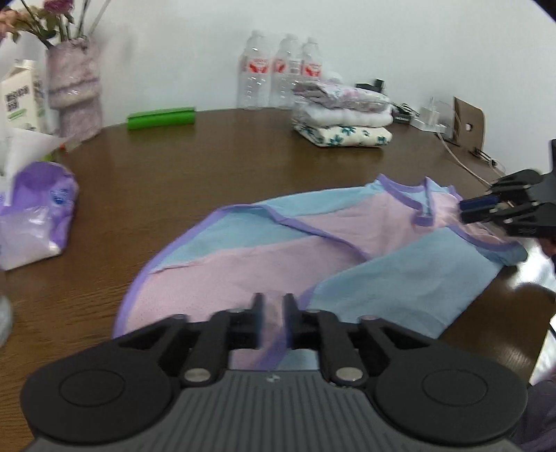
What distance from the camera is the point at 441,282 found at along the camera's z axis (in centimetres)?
22.3

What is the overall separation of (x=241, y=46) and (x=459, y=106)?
867 millimetres

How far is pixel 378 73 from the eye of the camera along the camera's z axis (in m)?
0.727

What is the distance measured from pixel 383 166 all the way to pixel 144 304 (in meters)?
0.436

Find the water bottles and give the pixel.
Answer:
[278, 73]

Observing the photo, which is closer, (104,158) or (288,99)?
(104,158)

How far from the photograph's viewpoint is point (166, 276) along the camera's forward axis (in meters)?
0.201

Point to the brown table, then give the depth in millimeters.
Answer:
[215,167], 365 millimeters

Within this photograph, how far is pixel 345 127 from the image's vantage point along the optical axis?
17.96 inches

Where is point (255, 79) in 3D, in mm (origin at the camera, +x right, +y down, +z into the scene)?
(-50, -405, 585)

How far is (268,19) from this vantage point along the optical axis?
509 millimetres

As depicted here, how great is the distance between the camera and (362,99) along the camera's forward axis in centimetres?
41.6

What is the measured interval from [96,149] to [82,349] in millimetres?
418

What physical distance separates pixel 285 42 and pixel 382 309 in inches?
27.23

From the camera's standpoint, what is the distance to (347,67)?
682mm

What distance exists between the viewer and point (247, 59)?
0.544 m

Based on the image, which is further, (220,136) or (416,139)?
(416,139)

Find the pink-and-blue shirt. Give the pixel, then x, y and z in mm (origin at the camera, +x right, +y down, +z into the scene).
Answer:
[278,250], at (3, 13, 240)

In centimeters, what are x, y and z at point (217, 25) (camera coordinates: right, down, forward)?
(-14.4, -52.6, 48.0)

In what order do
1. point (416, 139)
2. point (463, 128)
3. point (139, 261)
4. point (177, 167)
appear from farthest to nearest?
point (463, 128) > point (416, 139) > point (177, 167) > point (139, 261)
